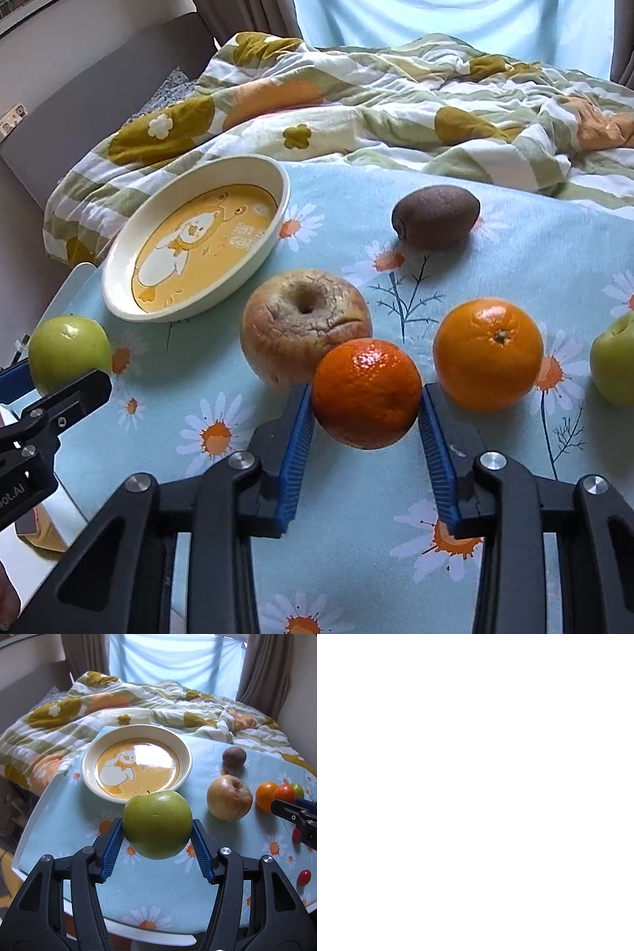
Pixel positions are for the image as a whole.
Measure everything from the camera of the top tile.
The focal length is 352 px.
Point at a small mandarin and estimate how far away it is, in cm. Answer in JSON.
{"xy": [367, 391], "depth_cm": 10.6}
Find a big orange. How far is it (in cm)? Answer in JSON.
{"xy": [488, 353], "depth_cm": 15.4}
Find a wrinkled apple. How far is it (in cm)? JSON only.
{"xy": [304, 328], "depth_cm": 16.3}
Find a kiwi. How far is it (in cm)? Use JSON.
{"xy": [435, 217], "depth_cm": 22.9}
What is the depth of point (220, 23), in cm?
110.6
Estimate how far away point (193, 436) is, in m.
0.20
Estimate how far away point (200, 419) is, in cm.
21.1
